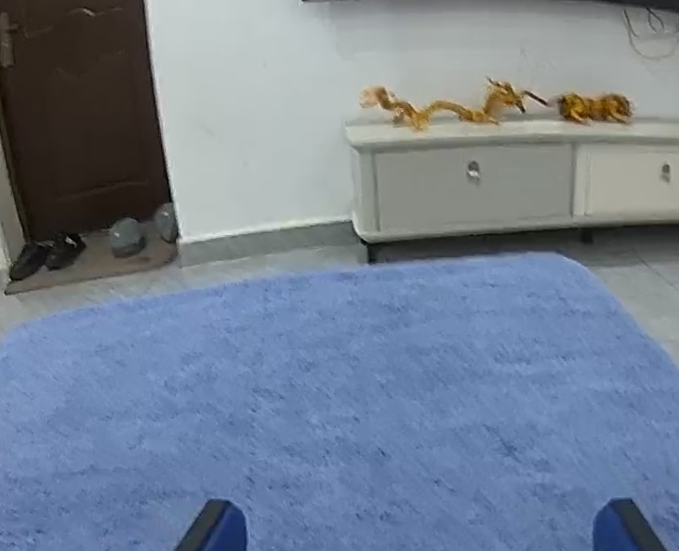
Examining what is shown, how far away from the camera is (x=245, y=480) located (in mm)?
298

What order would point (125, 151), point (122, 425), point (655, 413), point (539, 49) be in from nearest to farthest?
point (655, 413) → point (122, 425) → point (539, 49) → point (125, 151)

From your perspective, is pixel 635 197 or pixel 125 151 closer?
pixel 635 197

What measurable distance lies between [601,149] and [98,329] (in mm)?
1497

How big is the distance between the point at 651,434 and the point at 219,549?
0.923 ft

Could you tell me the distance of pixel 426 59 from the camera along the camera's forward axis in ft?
5.588

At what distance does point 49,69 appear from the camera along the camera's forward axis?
88.02 inches

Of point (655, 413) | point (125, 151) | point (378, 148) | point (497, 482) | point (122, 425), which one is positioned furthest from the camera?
point (125, 151)

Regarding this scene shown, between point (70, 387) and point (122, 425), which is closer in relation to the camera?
point (122, 425)

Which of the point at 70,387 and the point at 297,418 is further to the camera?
the point at 70,387

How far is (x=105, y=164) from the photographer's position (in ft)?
7.954

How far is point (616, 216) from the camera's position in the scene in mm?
1622

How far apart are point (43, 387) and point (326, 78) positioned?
1501 mm

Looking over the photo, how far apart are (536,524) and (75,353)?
396mm

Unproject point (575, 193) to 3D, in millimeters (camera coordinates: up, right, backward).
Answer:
(260, 694, -1593)

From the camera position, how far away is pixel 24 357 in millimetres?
467

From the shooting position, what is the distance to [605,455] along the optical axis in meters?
0.277

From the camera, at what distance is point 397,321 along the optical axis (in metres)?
0.440

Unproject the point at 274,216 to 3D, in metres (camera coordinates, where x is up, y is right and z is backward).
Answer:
(0.199, -0.219, -1.914)

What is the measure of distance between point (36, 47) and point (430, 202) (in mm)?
1952

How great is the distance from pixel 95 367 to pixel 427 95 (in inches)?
60.81

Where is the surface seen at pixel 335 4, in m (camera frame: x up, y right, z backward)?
(0.844, -0.037, -1.630)

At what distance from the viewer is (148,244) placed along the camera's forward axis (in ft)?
7.288
